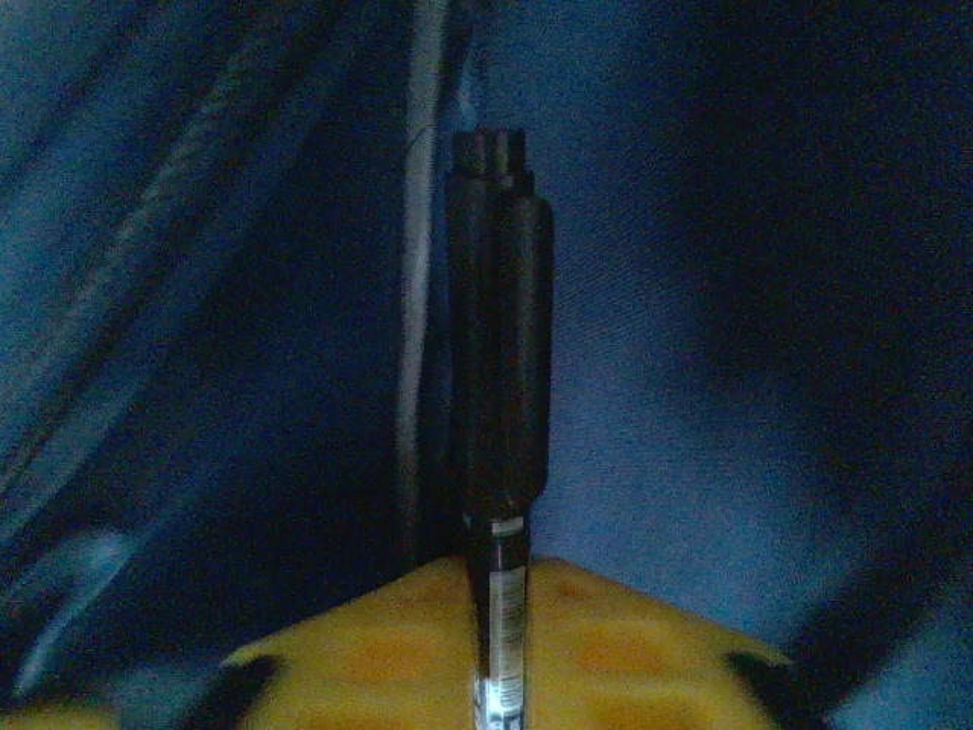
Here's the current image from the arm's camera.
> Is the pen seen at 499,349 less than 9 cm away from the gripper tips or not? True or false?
true
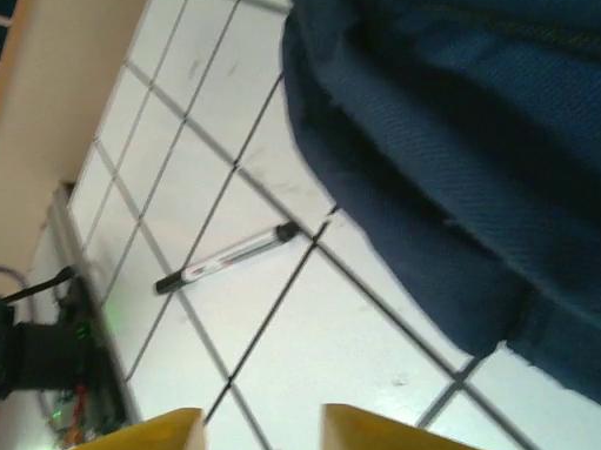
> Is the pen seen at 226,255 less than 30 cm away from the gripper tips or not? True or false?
true
